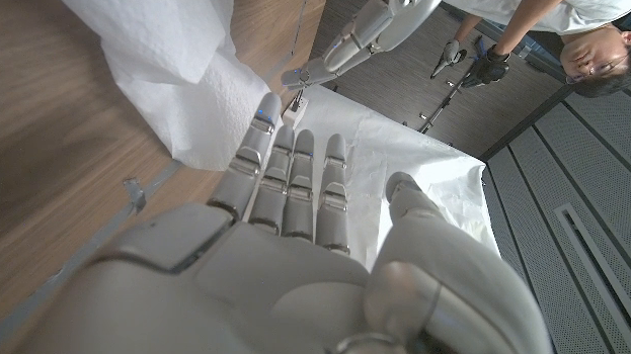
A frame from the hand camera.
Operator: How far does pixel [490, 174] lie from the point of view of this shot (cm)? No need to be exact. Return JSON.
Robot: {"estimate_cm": 182}
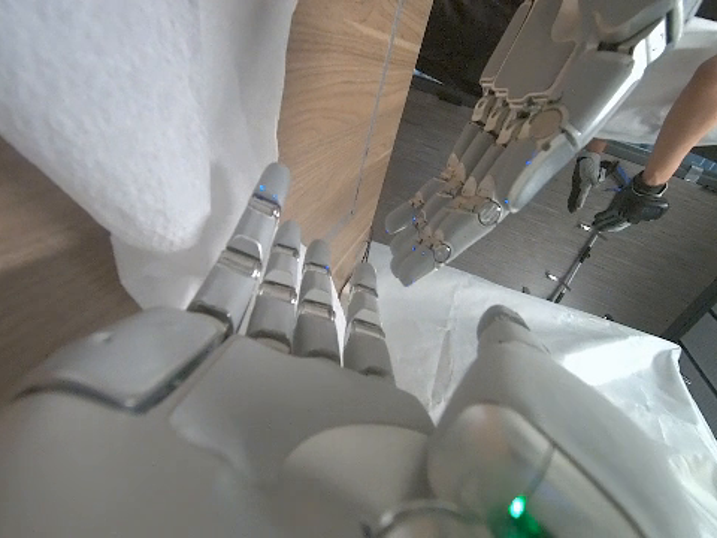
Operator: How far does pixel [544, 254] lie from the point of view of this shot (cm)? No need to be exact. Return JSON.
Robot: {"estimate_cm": 174}
